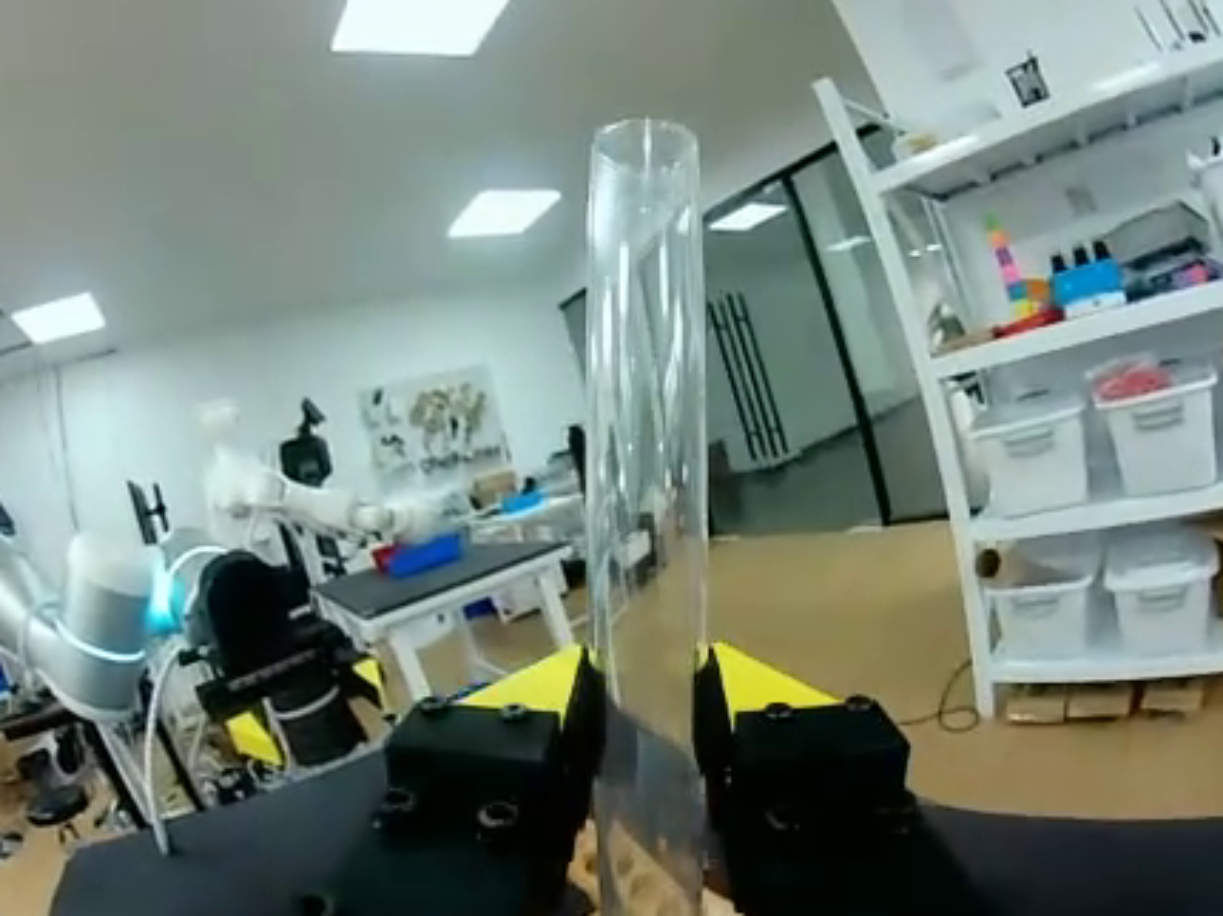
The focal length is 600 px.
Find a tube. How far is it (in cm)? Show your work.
Position in the image: (647, 436)
Opposite edges: (590, 587), (703, 587)
Size in the image = 703 − 590 = 113 px
Real size ≈ 1.9 cm
Distance = focal length × real size ÷ size in the image = 600 × 1.9 ÷ 113 = 10.1 cm
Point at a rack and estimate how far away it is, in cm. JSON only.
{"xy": [1065, 140], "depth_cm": 119.5}
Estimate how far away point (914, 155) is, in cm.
126.1
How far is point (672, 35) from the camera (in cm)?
238.8
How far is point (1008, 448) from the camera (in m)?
1.216
